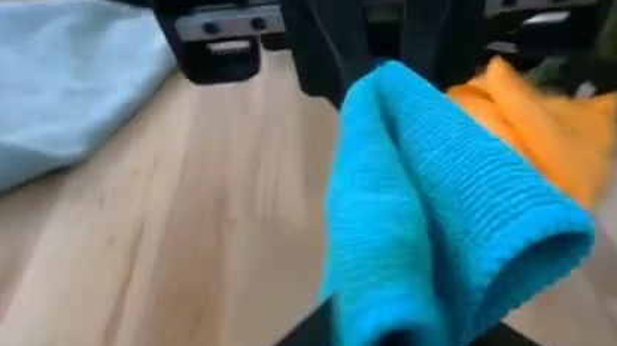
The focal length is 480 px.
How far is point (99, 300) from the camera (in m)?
0.221
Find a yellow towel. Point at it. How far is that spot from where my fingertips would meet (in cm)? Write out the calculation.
Where the fingertips would meet: pixel (404, 317), depth ≈ 11.0 cm
Yellow towel: pixel (562, 130), depth ≈ 38.2 cm
Ahead = object depth − fingertip depth = 38.2 − 11.0 = 27.2 cm
Right of the fingertips ≈ 15.1 cm
Down from the fingertips ≈ -10.0 cm
Straight-line distance = √(ahead² + right² + down²) = √(27.2² + 15.1² + (-10.0)²) = 32.7 cm
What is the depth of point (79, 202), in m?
0.260
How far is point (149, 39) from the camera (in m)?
0.372
